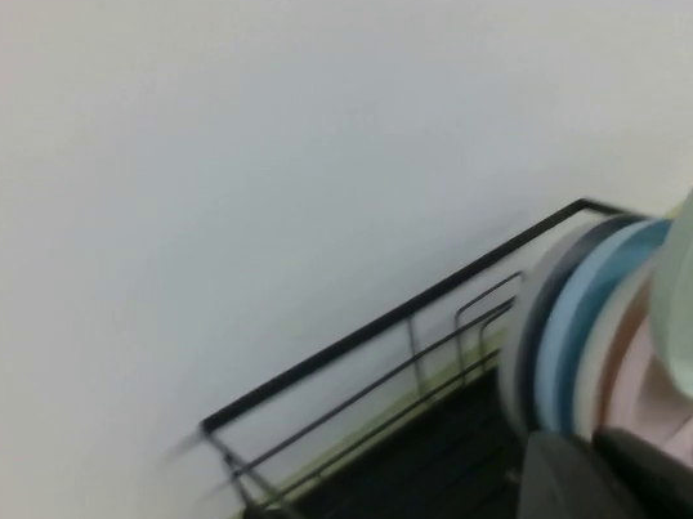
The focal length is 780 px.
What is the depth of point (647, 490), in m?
0.093
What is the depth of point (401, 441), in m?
0.660
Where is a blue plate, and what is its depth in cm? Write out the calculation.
Location: (622, 253)
Endpoints: (538, 417), (632, 224)
Size in pixels = sqrt((632 - 538)^2 + (417 - 224)^2) = 215 px
Real size ≈ 14.2 cm
Depth = focal length * real size / size in pixels = 780 * 14.2 / 215 = 51.5 cm
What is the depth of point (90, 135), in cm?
43.1
